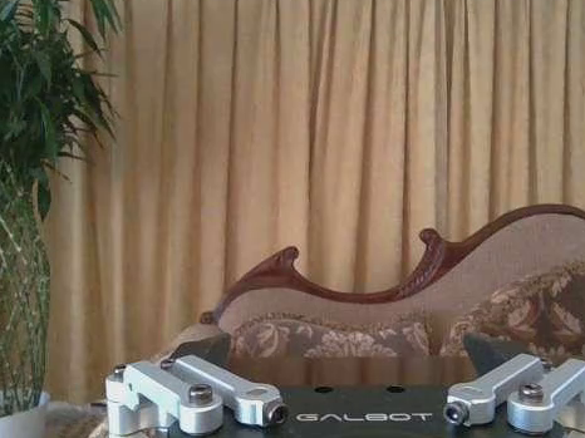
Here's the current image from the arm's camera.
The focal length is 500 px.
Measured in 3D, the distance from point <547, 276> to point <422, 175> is 0.9 metres.
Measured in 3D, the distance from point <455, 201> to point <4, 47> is 2.0 metres.
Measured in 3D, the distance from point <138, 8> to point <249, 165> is 0.9 metres.
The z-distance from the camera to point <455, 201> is 2.5 metres.
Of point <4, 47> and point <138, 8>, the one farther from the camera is point <138, 8>.
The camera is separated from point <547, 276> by 1.7 metres.
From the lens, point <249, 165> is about 2.5 metres away.
